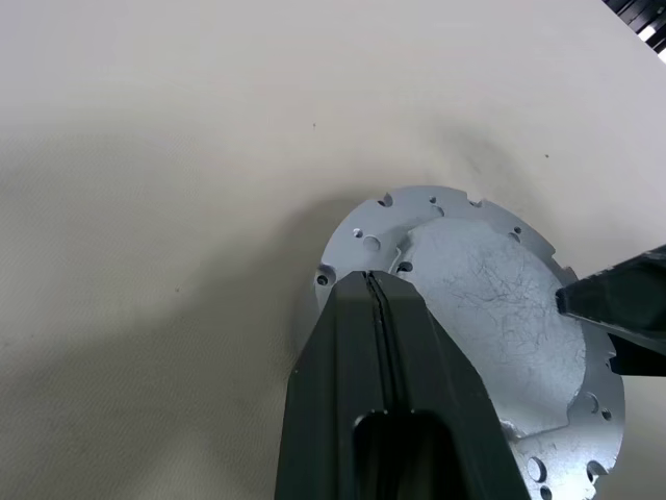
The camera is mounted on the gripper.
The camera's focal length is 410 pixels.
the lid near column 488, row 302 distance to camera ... 111 mm.
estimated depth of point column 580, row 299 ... 107 mm.
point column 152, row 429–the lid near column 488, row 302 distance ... 91 mm.
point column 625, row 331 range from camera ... 101 mm.
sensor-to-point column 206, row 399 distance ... 105 mm.
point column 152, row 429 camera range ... 98 mm.
